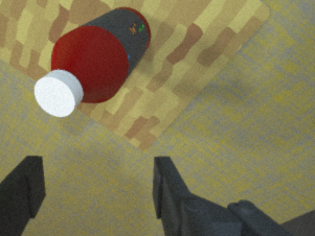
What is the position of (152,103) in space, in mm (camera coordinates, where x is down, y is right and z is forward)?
(-20, -10, 341)

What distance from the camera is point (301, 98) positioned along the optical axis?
0.309 m

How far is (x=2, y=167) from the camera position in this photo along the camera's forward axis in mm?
492

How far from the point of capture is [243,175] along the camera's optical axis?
38.5 cm

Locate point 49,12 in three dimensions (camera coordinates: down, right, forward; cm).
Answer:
(-13.8, -14.1, 29.2)

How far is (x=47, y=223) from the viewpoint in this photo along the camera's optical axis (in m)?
0.577

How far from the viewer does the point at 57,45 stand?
182 mm

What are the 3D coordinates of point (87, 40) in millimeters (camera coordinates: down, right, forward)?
(-59, -54, 174)

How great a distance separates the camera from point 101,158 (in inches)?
16.56

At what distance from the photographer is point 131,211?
48.4 centimetres

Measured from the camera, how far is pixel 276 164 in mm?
365

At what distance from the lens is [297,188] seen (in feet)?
1.250
